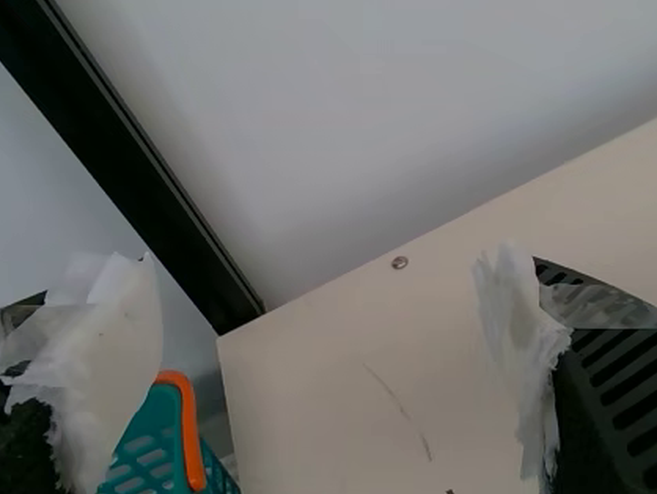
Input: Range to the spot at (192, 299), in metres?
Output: 0.520
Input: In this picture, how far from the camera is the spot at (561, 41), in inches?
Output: 20.1
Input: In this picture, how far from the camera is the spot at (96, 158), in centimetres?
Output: 44.6
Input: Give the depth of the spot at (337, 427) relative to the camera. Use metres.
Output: 0.420
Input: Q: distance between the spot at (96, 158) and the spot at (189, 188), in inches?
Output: 3.5
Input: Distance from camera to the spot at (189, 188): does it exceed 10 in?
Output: Yes.
